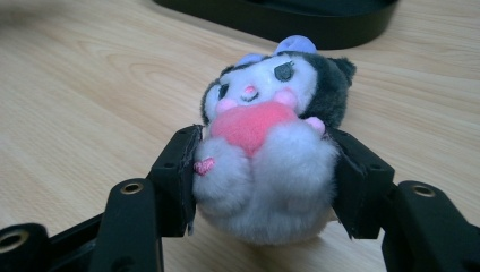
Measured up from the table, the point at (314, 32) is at 16 mm.
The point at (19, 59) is 0 mm above the table.
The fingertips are 32 mm off the table.
